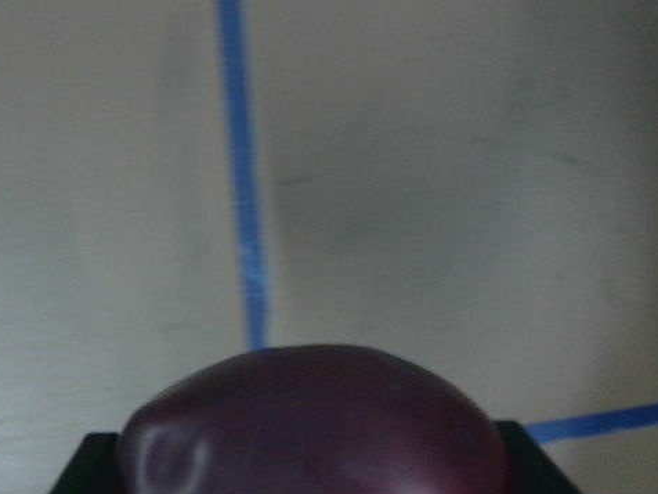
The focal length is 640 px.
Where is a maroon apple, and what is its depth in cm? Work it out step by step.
Pixel: (296, 444)
Endpoints: (119, 444), (501, 444)
Span in pixels = 501 − 119 = 382 px
Real span ≈ 8.1 cm
Distance from the camera = focal length × real span / span in pixels = 640 × 8.1 / 382 = 13.6 cm
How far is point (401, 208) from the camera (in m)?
0.26
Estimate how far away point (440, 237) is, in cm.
25.8
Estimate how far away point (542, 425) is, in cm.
27.1
